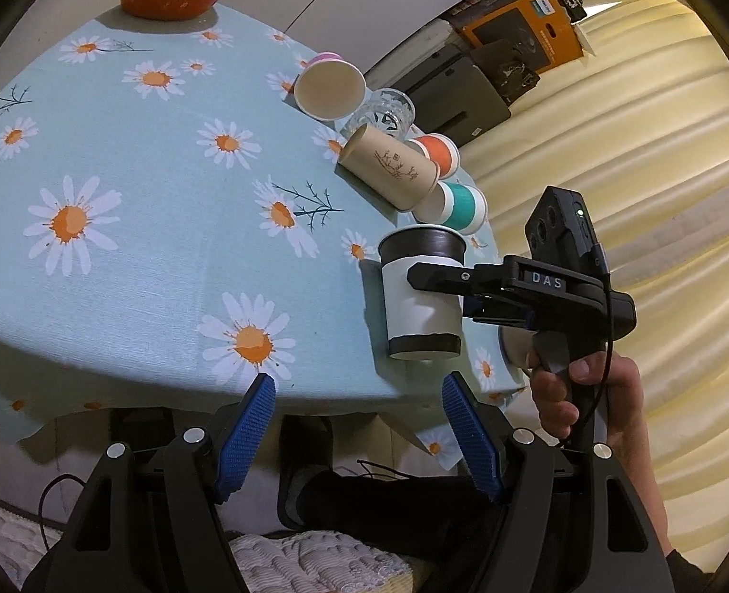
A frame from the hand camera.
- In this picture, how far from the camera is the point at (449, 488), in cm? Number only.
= 33.5
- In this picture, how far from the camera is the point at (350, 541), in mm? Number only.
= 344
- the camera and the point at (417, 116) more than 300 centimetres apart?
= No.
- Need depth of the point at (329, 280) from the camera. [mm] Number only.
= 219
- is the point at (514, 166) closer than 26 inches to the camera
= No.
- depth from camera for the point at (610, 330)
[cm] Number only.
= 14.5
